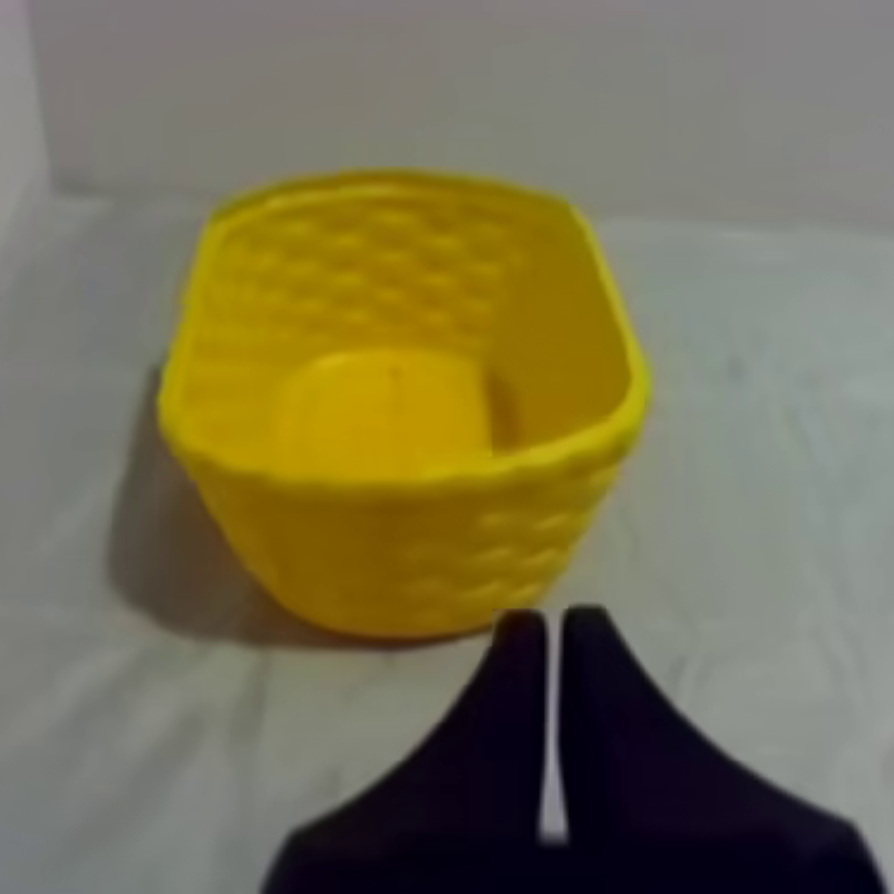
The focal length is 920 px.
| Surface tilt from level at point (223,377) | 81° |
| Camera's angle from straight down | 48° |
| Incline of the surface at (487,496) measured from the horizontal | 85° |
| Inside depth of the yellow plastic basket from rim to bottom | 11 cm |
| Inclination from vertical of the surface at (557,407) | 13° |
